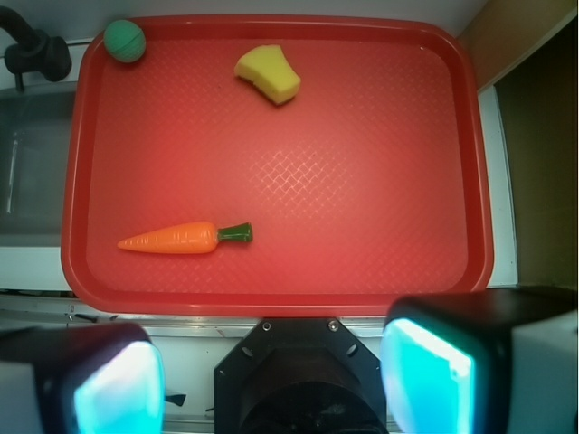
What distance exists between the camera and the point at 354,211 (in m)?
0.28

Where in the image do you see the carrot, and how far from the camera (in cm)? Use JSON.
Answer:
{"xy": [173, 239], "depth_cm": 25.8}

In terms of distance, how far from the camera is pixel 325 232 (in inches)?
11.05

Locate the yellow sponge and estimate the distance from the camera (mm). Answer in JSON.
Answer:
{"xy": [268, 74], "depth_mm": 272}

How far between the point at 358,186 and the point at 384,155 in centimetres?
4.1

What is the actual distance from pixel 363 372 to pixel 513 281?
0.18 m

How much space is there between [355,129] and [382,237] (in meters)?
0.11

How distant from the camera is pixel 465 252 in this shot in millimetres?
279

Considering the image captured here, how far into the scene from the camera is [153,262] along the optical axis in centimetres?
27.8

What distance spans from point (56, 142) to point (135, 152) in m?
0.09

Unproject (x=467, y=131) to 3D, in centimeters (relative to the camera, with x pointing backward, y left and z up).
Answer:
(-28.3, -18.9, 8.8)

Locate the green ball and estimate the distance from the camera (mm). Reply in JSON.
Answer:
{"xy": [125, 42], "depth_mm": 272}

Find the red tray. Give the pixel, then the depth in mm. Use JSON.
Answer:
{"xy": [363, 181], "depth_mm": 285}

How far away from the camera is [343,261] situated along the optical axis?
0.28 metres

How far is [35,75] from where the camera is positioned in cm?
29.8

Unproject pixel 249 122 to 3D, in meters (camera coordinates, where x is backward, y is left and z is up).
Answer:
(-0.290, 0.025, 0.096)

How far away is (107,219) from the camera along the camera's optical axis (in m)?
0.28

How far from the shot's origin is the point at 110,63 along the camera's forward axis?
0.967 feet
